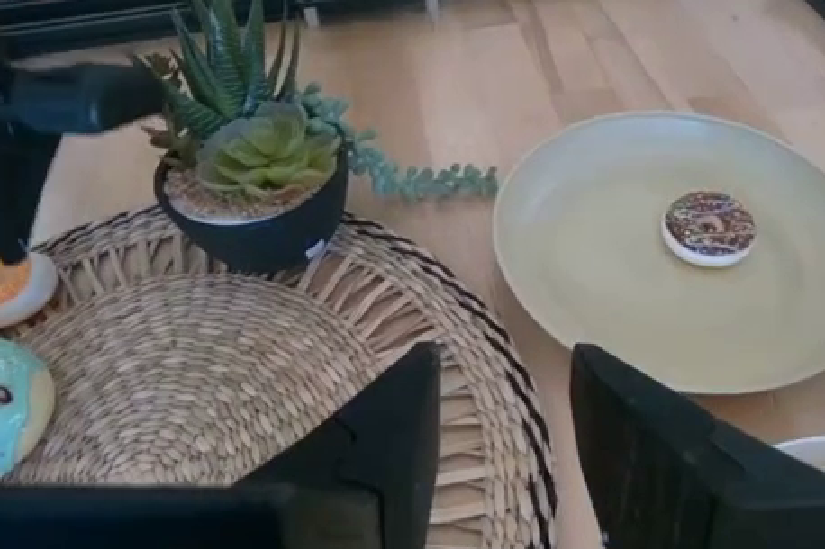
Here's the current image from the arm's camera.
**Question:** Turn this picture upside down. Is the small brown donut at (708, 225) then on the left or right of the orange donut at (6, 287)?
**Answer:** left

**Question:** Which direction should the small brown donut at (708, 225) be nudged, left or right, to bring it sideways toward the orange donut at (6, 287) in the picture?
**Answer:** left

